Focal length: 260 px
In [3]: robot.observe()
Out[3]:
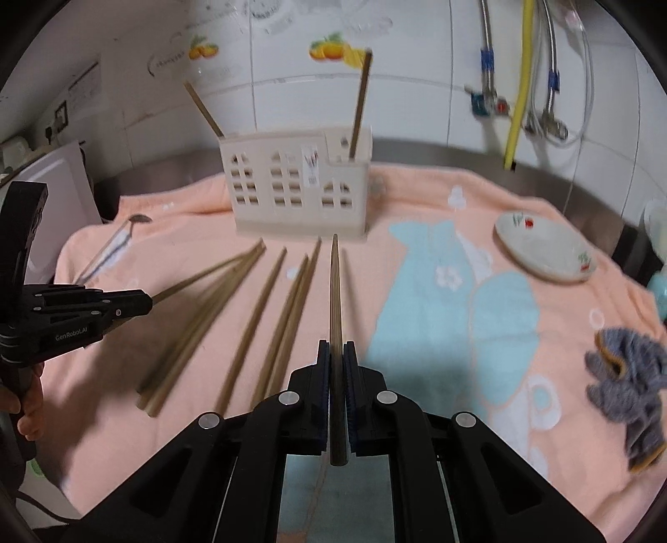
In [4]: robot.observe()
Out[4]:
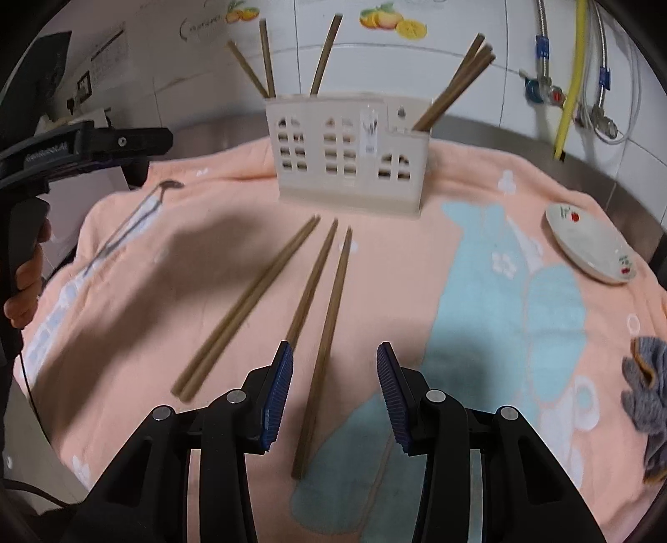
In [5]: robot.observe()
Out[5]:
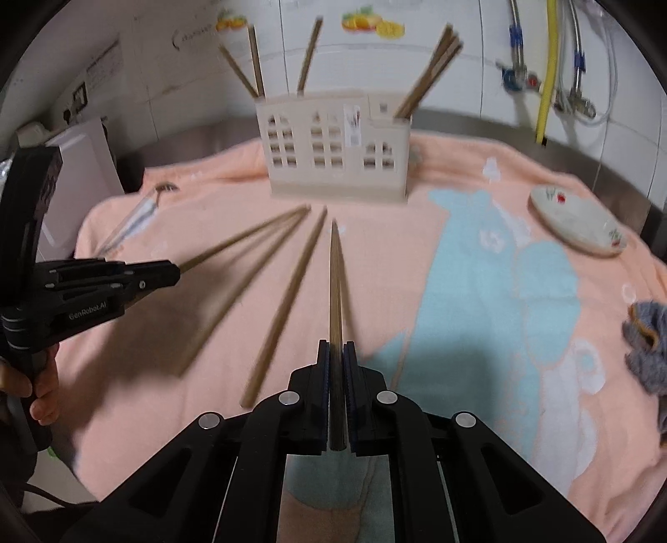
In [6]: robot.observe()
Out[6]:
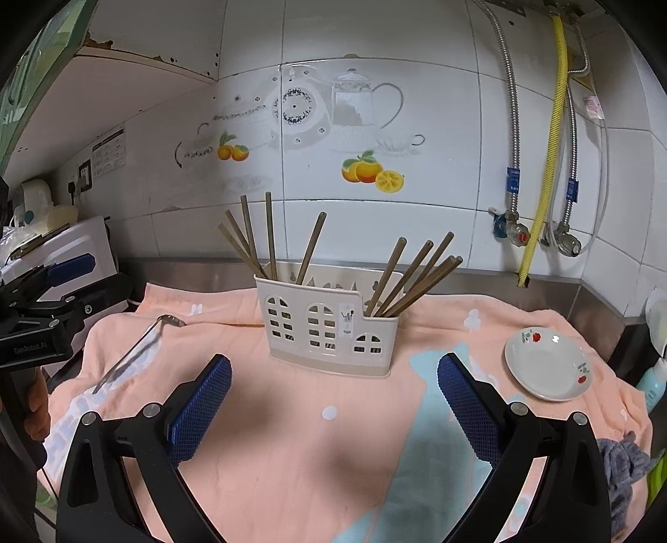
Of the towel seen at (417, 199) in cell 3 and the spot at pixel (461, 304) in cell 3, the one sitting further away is the towel seen at (417, 199) in cell 3.
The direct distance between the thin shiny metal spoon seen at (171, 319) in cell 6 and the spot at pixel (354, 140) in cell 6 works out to 45.7 cm.
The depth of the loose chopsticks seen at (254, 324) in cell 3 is 22.1 cm.
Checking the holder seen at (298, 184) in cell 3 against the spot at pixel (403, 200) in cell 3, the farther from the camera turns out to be the spot at pixel (403, 200) in cell 3.
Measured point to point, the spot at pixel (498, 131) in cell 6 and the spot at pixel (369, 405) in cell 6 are 47.1 cm apart.
